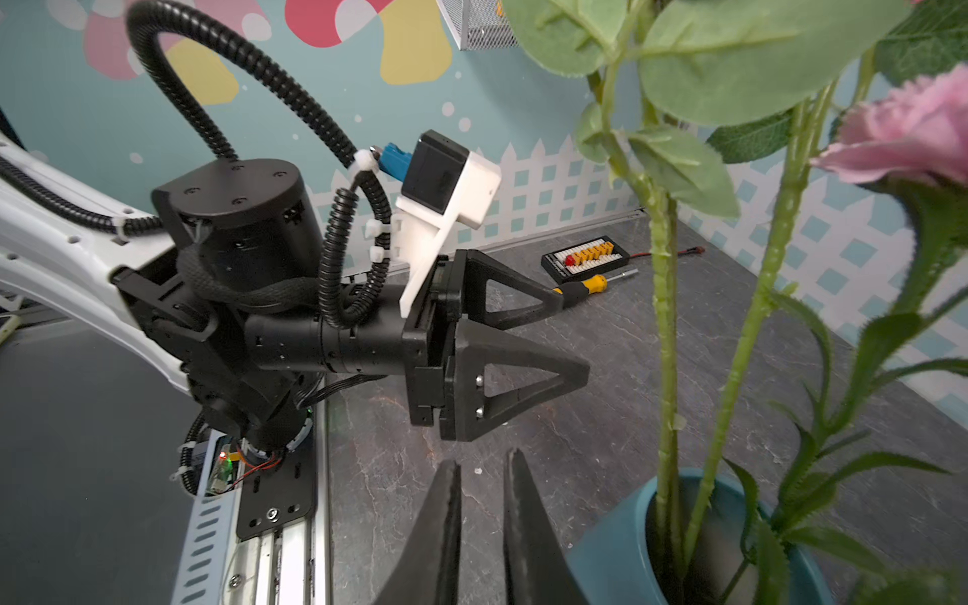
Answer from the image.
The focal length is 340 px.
**Question:** Does the blue vase at pixel (610, 563) lie closer to the camera than the stem at pixel (794, 169), or farther from it?
**Answer:** Farther.

**Question:** Which direction should the gripper move sideways to give the stem at pixel (794, 169) a wide berth?
**Answer:** Left.

**Question:** In comparison with the stem at pixel (794, 169), is the blue vase at pixel (610, 563) positioned left or right in the photo?
**Answer:** Left.

